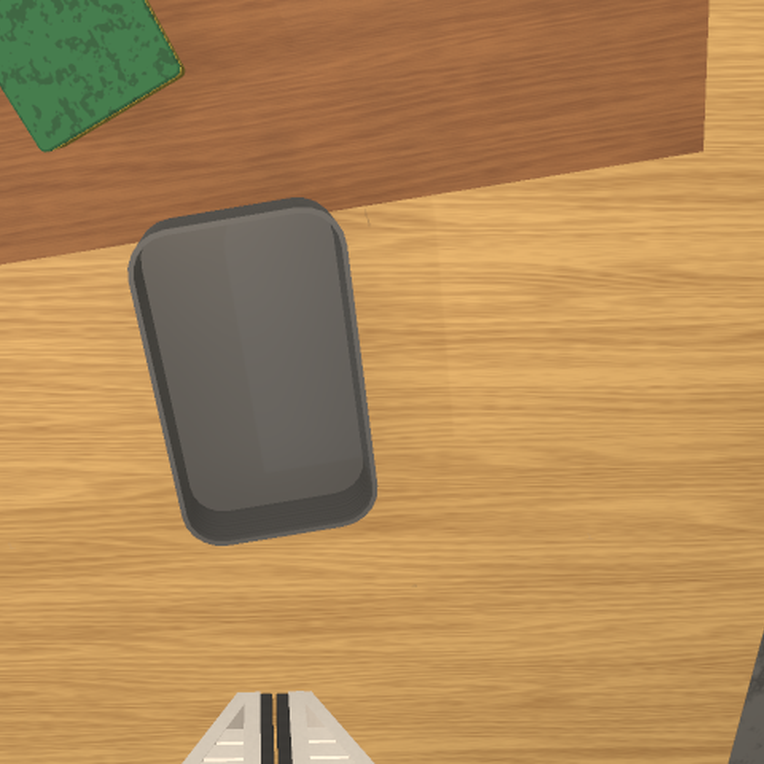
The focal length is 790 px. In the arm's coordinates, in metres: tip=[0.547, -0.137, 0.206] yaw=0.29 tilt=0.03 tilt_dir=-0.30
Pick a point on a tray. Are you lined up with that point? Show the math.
Tray: pixel (257, 370)
Going straight down, the gripper lands at: (248, 338)
Offset right in the picture ~ 0.004 m
Offset up in the picture ~ -0.016 m
Picture right, in the arm's axes = (cos(yaw), sin(yaw)) = (cos(0.29), sin(0.29)) = (0.958, 0.286)
Picture up, in the arm's axes = (-sin(yaw), cos(yaw)) = (-0.286, 0.958)
Move = offset right * picture right + offset up * picture up = 0.004 * (0.958, 0.286) + (-0.016) * (-0.286, 0.958) = (0.008, -0.014) m
New position = tip + move = (0.547, -0.137) + (0.008, -0.014) = (0.555, -0.151) m
Length of the move = sqrt(0.008**2 + (-0.014)**2) = 0.016 m
Lined up (within 0.02 m)? 0.016 < 0.02, so yes
